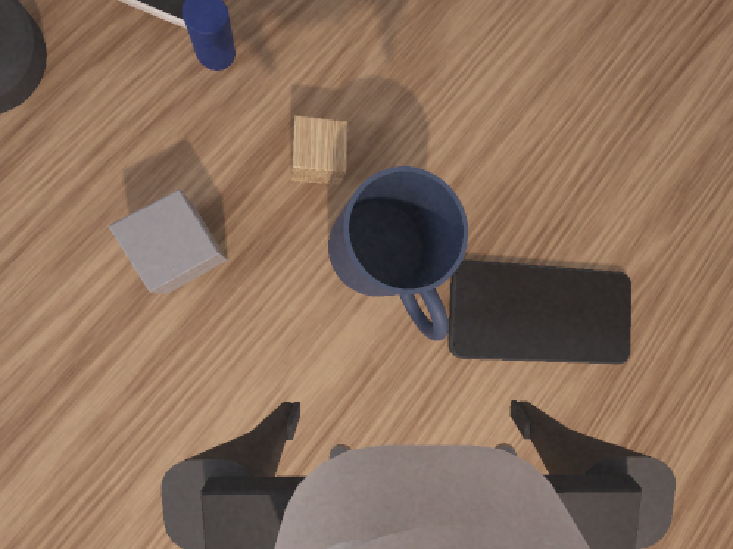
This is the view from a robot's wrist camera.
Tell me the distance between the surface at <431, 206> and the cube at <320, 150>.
About 8.4 cm, straight-line.

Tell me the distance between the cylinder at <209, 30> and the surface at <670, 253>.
About 40.3 cm, straight-line.

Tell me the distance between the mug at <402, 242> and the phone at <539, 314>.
About 12.4 cm, straight-line.

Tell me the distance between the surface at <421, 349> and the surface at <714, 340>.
About 27.0 cm, straight-line.

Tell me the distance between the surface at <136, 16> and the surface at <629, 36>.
About 40.4 cm, straight-line.

